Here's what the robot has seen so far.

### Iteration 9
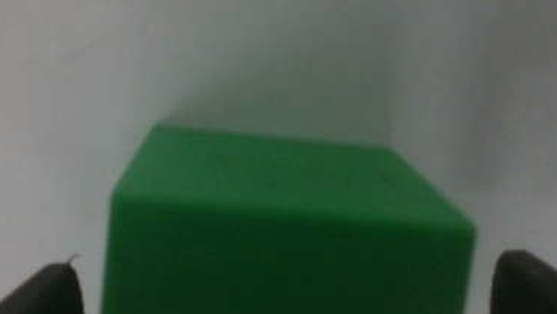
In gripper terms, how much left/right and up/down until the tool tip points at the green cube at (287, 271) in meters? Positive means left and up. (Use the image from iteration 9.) +0.002, +0.016

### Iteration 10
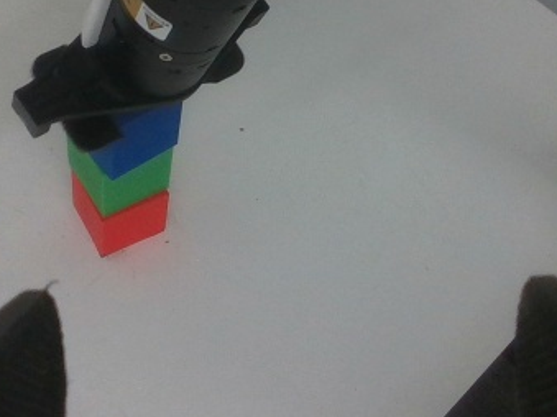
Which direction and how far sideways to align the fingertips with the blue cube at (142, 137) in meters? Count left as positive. +0.075
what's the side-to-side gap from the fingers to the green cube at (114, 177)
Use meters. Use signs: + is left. +0.094
